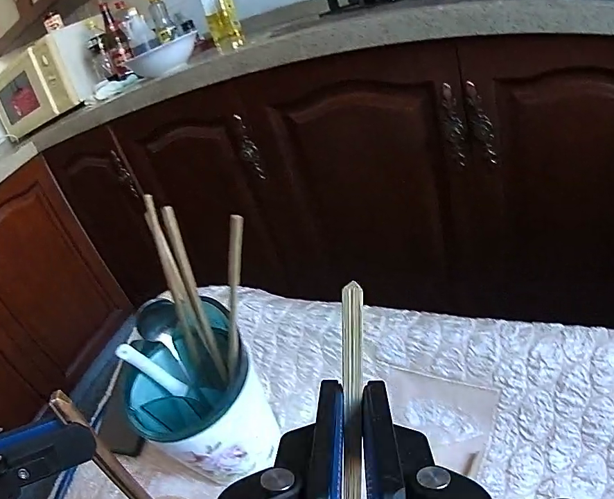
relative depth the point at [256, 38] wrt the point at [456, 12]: 323 mm
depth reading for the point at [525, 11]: 461 mm
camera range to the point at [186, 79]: 752 mm
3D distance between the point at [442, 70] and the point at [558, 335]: 441 mm
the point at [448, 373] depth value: 341 mm
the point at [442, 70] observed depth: 585 mm
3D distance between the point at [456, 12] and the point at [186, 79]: 498 mm
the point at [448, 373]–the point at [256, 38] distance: 773 mm
